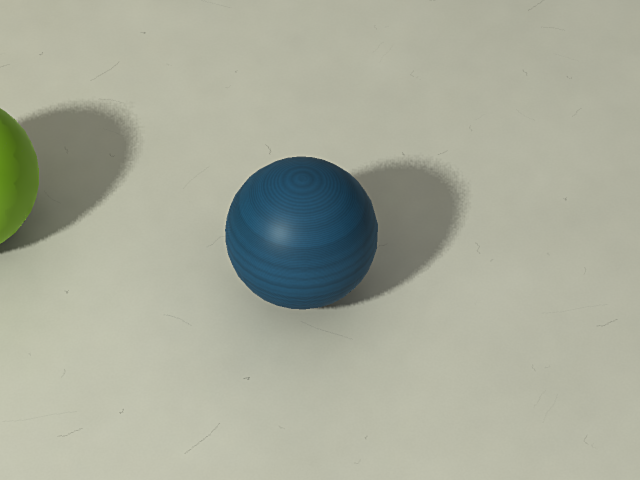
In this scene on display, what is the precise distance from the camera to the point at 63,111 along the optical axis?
0.651 meters

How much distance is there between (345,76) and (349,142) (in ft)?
0.139

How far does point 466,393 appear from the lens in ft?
1.809

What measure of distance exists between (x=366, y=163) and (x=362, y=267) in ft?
0.294

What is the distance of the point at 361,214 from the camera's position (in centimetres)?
54.9

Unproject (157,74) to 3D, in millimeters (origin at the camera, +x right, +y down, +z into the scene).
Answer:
(-71, -73, 669)

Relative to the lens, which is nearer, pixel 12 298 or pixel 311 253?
pixel 311 253

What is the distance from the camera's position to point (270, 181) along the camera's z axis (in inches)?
21.54

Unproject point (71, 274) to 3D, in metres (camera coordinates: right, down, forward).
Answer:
(-0.096, 0.013, 0.588)

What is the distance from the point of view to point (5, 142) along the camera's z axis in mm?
566

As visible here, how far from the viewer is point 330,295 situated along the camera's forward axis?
55.3cm

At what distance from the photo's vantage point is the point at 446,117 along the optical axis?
2.142 feet

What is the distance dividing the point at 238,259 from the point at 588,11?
245mm

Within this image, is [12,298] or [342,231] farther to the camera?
[12,298]

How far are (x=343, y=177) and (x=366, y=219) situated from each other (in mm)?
18

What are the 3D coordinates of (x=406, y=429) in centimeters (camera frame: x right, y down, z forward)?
(3.1, 6.7, 54.0)

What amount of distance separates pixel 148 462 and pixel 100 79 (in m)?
0.205

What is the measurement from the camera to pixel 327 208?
0.540 metres

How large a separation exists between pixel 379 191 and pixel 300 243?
92mm

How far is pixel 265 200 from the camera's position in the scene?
1.781 feet
